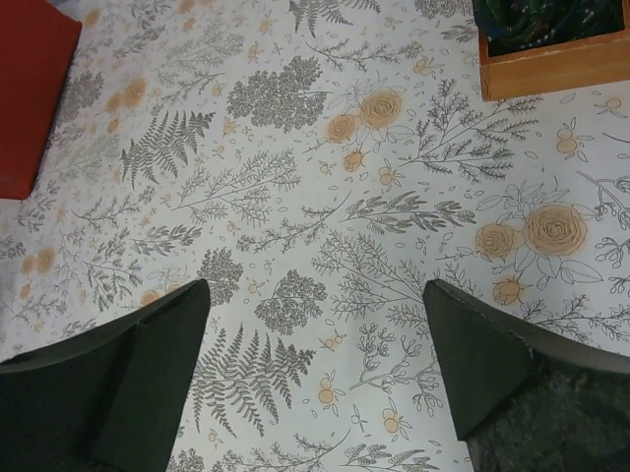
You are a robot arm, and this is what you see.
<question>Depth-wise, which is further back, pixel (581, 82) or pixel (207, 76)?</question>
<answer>pixel (207, 76)</answer>
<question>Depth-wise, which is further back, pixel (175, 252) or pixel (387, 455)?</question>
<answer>pixel (175, 252)</answer>
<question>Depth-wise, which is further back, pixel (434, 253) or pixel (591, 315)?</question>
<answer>pixel (434, 253)</answer>
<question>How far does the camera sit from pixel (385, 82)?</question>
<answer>365 mm</answer>
